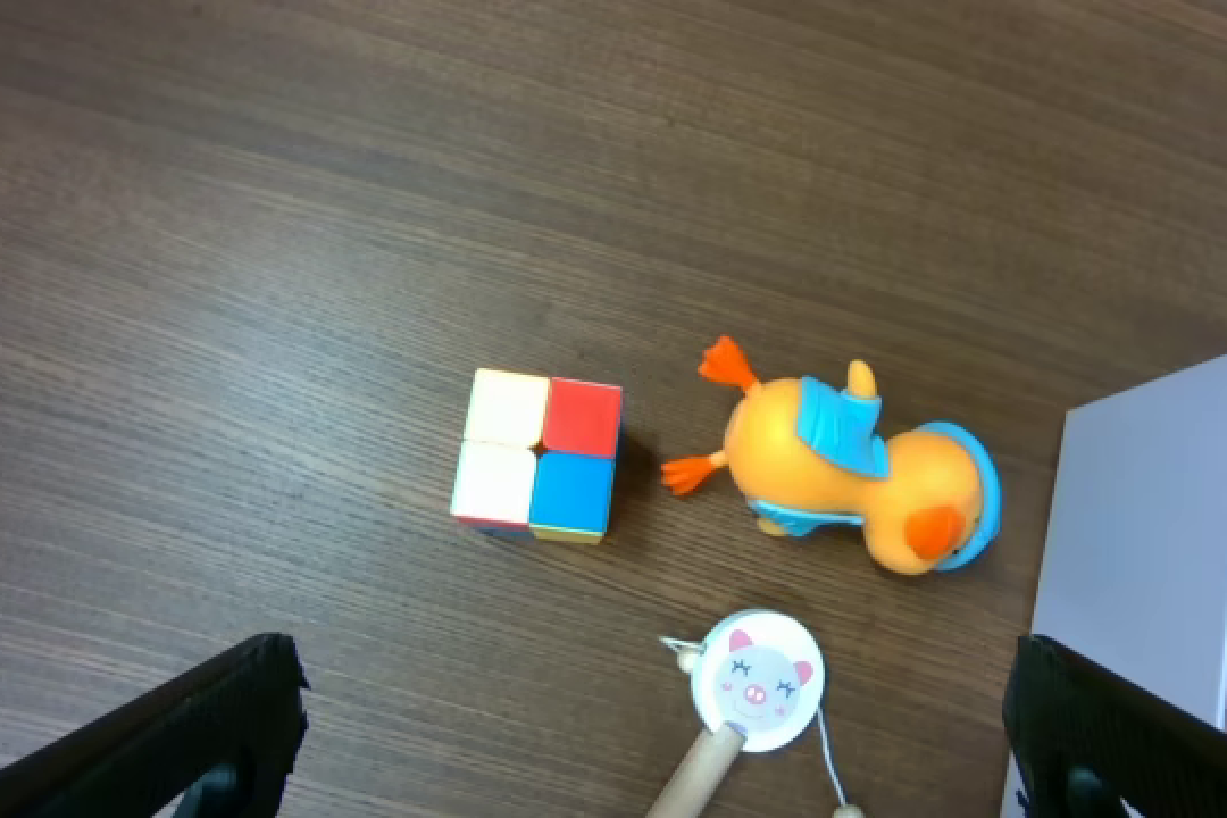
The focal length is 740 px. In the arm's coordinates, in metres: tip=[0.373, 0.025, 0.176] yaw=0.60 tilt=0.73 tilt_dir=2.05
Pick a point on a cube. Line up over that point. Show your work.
Cube: pixel (573, 476)
Where the gripper would land: (599, 632)
Offset right in the picture ≈ -0.011 m
Offset up in the picture ≈ 0.049 m
Picture right, in the arm's axes = (cos(yaw), sin(yaw)) = (cos(0.60), sin(0.60)) = (0.825, 0.565)
Picture up, in the arm's axes = (-sin(yaw), cos(yaw)) = (-0.565, 0.825)
Move = offset right × picture right + offset up × picture up = -0.011 × (0.825, 0.565) + 0.049 × (-0.565, 0.825) = (-0.037, 0.034) m
Goal = tip + move = (0.373, 0.025) + (-0.037, 0.034) = (0.336, 0.059) m
Length of the move = √((-0.037)² + 0.034²) = 0.050 m
Already lined up (within 0.02 m)? 0.050 ≥ 0.02, so no
